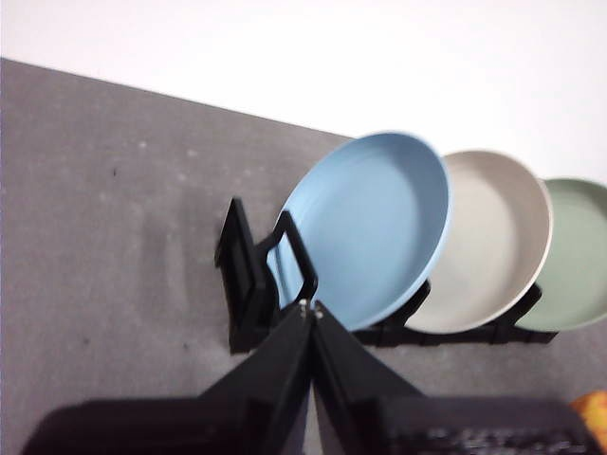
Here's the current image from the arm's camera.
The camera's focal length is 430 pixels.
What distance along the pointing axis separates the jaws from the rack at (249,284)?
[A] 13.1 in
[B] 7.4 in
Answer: B
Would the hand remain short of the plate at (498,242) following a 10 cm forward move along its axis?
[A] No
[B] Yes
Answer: B
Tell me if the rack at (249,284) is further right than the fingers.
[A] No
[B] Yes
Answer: A
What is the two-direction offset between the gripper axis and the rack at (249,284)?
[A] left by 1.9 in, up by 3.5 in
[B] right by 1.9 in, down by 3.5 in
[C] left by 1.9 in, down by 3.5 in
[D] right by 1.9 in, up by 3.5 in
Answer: C
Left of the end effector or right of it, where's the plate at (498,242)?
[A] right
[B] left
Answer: A
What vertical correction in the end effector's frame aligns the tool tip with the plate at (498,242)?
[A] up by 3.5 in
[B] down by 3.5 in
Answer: B
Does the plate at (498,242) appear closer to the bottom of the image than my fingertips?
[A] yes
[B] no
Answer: B
